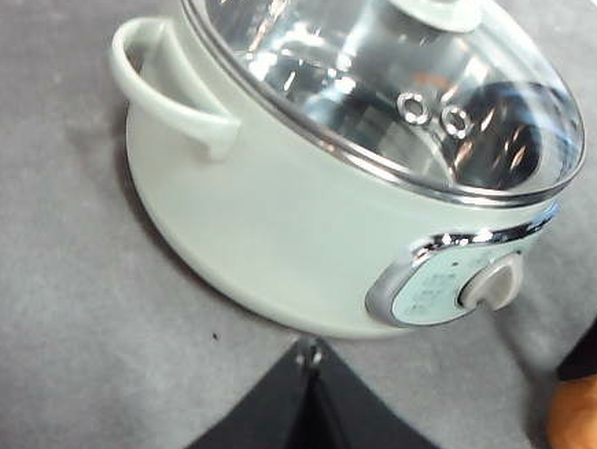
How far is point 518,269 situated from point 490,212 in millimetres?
51

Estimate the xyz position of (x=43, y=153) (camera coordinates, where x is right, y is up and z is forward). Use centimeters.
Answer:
(-15.2, 4.3, 37.7)

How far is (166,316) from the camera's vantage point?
1.103 feet

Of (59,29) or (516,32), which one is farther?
(59,29)

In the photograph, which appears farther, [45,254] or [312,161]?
[45,254]

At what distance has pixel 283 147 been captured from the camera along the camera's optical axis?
0.260 m

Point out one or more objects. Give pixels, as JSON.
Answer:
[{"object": "lid", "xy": [383, 56]}]

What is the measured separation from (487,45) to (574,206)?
24.6 centimetres

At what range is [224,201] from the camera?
293 mm

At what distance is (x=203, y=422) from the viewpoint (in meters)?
0.305

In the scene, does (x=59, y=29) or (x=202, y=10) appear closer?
(x=202, y=10)

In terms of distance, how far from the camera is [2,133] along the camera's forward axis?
0.374 meters

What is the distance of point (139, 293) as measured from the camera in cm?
34.0

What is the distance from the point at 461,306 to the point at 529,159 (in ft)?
0.304

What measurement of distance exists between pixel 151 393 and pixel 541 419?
9.67 inches

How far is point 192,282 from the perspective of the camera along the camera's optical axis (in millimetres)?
358

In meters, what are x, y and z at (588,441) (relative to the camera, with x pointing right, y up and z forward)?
(0.161, -0.120, 0.343)

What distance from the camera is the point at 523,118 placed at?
376mm
